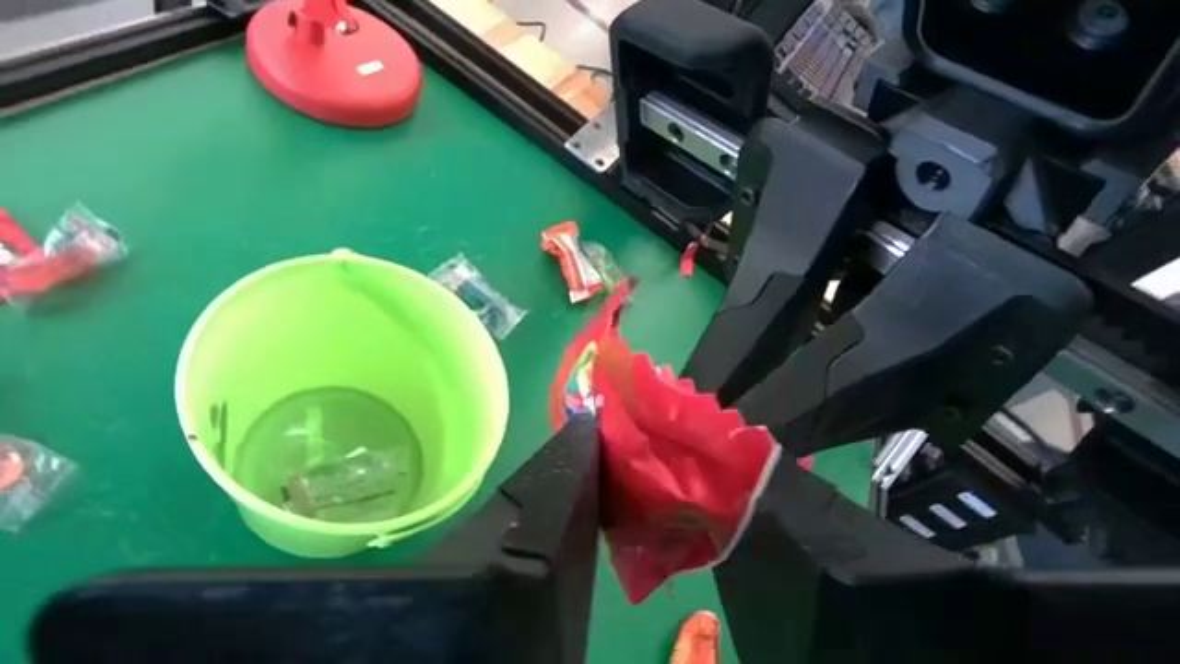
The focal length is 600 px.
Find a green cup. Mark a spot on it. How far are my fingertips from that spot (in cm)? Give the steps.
Where the fingertips would meet: at (650, 442), depth ~ 11.0 cm
Green cup: at (338, 325), depth ~ 34.9 cm
Forward = object depth - fingertip depth = 34.9 - 11.0 = 23.9 cm
Right of the fingertips ~ -16.1 cm
Down from the fingertips ~ -2.6 cm
Distance = sqrt(forward**2 + right**2 + down**2) = sqrt(23.9**2 + (-16.1)**2 + (-2.6)**2) = 28.9 cm
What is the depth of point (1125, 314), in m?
0.112
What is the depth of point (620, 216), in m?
0.620
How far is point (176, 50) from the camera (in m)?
0.481
